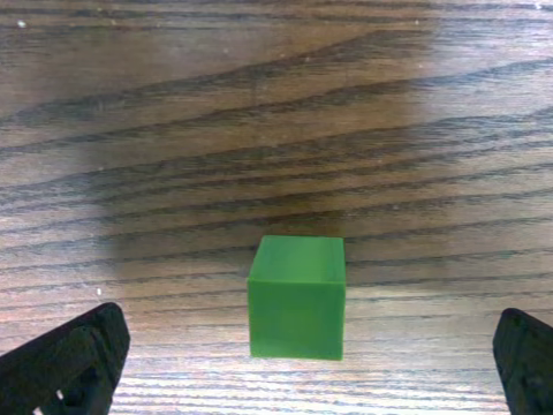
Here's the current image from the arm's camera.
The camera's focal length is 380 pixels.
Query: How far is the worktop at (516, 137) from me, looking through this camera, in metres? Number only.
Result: 0.100
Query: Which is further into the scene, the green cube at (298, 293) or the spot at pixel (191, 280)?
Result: spot at pixel (191, 280)
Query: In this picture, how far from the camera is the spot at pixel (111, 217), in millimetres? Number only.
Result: 124
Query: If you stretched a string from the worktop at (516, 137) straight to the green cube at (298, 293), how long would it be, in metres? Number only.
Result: 0.074
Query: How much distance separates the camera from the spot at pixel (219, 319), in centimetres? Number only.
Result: 13.4
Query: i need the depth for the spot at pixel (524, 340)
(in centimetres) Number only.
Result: 8.0
